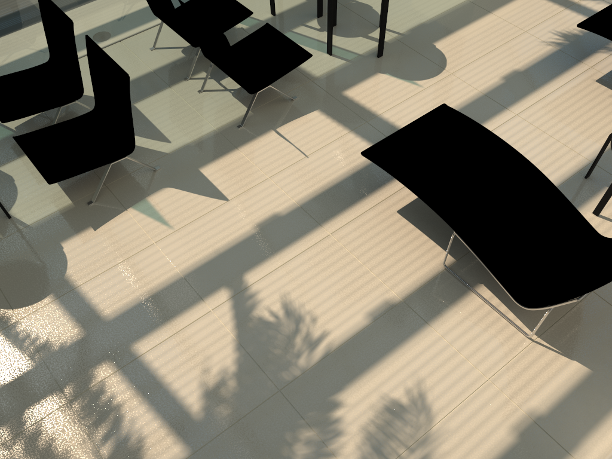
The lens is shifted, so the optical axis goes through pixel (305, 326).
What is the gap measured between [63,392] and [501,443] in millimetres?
2872

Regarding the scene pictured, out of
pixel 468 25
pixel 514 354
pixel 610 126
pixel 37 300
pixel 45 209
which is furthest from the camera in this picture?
pixel 468 25

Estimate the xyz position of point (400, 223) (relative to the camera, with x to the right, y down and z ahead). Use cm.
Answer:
(76, -83, 420)

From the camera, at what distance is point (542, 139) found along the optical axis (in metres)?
4.67

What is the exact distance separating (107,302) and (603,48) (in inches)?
215

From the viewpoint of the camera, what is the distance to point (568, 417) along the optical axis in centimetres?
334

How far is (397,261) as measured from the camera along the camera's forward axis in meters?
4.00

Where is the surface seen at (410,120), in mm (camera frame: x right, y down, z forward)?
(974, -1913, 4838)

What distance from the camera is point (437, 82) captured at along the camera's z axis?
16.8ft

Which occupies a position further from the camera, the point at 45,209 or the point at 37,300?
the point at 45,209

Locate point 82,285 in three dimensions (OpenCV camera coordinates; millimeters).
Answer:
(-1688, -306, 3940)

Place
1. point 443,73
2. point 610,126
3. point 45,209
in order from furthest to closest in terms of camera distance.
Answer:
point 443,73 > point 610,126 > point 45,209

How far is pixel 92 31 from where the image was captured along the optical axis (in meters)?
5.34

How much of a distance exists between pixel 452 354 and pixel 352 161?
2003mm

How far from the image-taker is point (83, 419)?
133 inches

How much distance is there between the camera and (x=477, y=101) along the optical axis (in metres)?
4.96

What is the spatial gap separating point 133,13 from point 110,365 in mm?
4055

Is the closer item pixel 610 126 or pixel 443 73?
pixel 610 126

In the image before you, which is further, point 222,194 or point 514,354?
point 222,194

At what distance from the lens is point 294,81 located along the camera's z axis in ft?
17.0

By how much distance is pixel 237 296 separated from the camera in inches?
152

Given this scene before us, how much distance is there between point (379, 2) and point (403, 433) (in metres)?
5.04

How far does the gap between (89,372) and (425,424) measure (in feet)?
7.46
